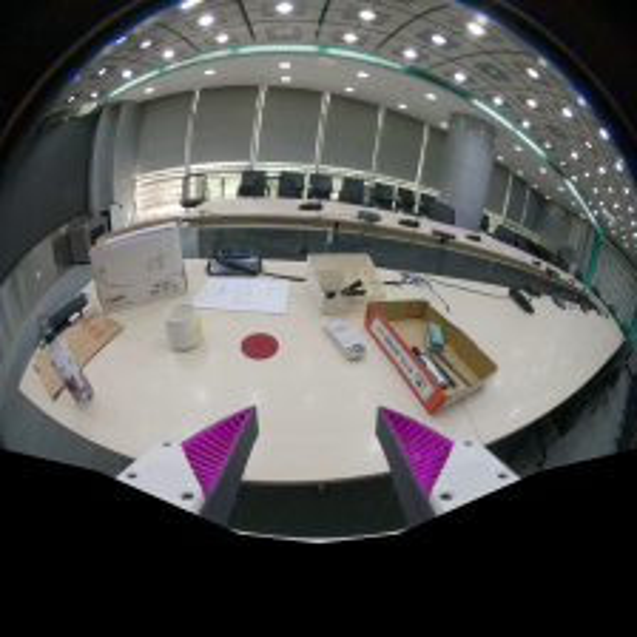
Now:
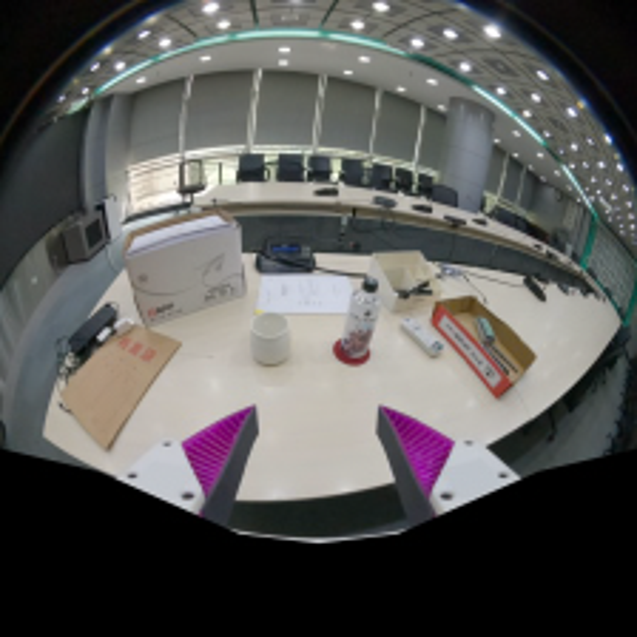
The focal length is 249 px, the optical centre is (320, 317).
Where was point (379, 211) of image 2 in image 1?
[361, 225]
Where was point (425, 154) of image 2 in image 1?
[427, 174]
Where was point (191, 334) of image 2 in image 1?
[134, 321]
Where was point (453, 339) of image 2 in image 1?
[383, 343]
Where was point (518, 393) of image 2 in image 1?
[466, 409]
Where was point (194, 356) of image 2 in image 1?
[129, 338]
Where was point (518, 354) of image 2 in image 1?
[475, 364]
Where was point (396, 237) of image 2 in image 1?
[381, 252]
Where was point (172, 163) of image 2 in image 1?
[178, 175]
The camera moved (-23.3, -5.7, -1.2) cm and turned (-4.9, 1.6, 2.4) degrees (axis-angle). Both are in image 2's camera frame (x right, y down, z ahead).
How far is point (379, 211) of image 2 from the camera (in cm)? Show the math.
In image 1: (361, 225)
Lens distortion: too large to triangulate
Depth ~ 190.3 cm
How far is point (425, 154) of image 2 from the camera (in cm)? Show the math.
In image 1: (427, 174)
Lens distortion: too large to triangulate
Depth ~ 507.9 cm
